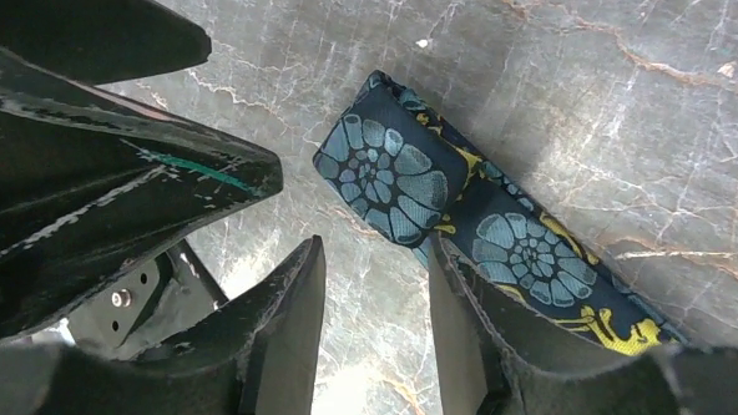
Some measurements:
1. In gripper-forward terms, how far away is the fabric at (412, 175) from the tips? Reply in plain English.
Along where the gripper points, the separation between its tips and the fabric at (412, 175) is 1.3 in.
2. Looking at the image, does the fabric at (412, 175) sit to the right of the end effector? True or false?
True.
